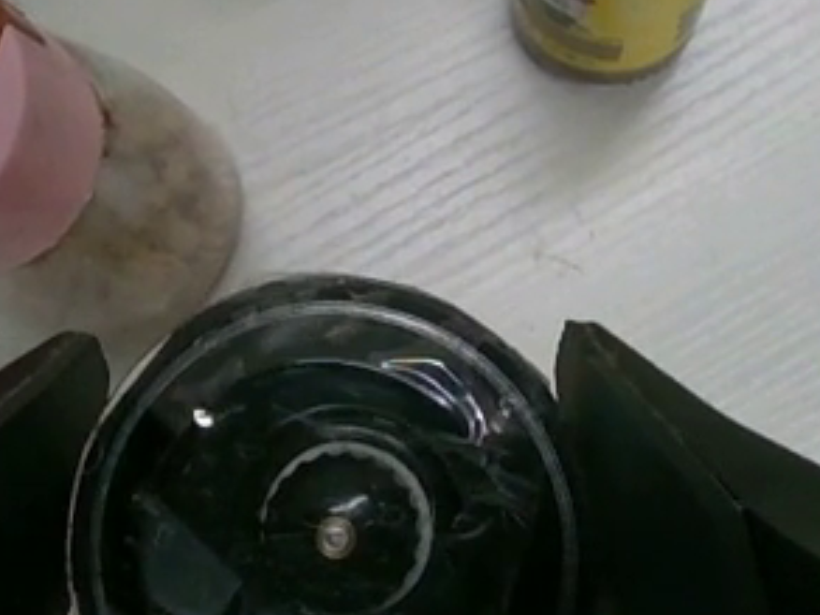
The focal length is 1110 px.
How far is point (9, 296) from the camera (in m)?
0.225
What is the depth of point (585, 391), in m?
0.132
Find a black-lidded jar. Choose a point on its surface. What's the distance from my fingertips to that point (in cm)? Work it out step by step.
Where the fingertips would meet: at (330, 355), depth ~ 14.9 cm
Black-lidded jar: at (329, 582), depth ~ 11.3 cm
Forward = object depth - fingertip depth = 11.3 - 14.9 = -3.6 cm
Right of the fingertips ~ 0.1 cm
Down from the fingertips ~ 1.9 cm
Straight-line distance = sqrt(forward**2 + right**2 + down**2) = sqrt((-3.6)**2 + 0.1**2 + 1.9**2) = 4.1 cm
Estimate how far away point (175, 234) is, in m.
0.238
